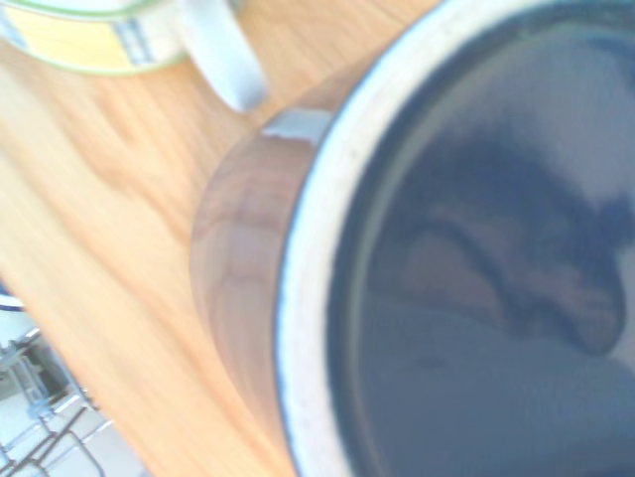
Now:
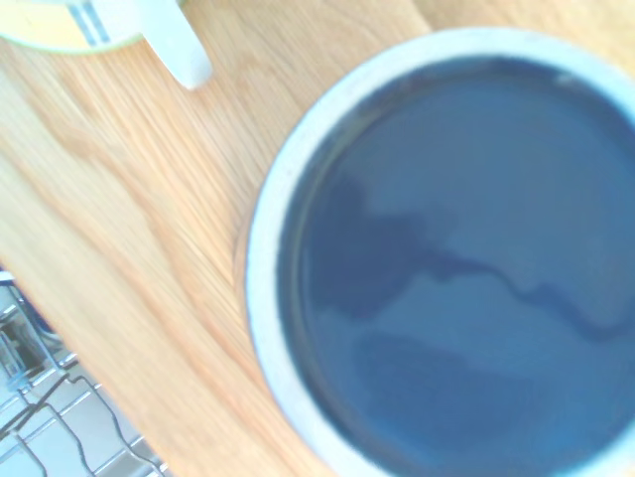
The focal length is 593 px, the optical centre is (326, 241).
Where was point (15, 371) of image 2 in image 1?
[37, 397]
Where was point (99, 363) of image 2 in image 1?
[134, 418]
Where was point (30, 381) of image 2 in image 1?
[52, 407]
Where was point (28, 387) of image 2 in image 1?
[50, 414]
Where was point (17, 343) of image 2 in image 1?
[40, 368]
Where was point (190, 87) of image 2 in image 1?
[239, 111]
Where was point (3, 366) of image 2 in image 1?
[24, 391]
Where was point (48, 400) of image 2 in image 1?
[70, 428]
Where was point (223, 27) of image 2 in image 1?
[276, 45]
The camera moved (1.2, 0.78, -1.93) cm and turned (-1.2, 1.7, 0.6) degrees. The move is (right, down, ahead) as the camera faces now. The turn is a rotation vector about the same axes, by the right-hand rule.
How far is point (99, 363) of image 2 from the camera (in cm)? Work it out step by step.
Same point in image 1: (134, 418)
Lens distortion: small
Corrected for the turn = (134, 418) rotated by (1.2, -1.7, -0.6) degrees = (117, 408)
Parallax in y = 408 - 363 = 45 px
Pixels from centre = 408 - 241 = 167 px
Depth = (focal length * move down - pixels from centre * move ahead) / parallax = (593 * 0.78 - 167 * (-1.93)) / 45 = (462.54 - (-322.31)) / 45 = 784.85 / 45 = 17.4 cm
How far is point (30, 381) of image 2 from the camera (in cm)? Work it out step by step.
Same point in image 1: (52, 407)
Lens distortion: small
Corrected for the turn = (52, 407) rotated by (1.2, -1.7, -0.6) degrees = (34, 399)
Parallax in y = 399 - 381 = 18 px
Pixels from centre = 399 - 241 = 158 px
Depth = (focal length * move down - pixels from centre * move ahead) / parallax = (593 * 0.78 - 158 * (-1.93)) / 18 = (462.54 - (-304.94)) / 18 = 767.48 / 18 = 42.6 cm
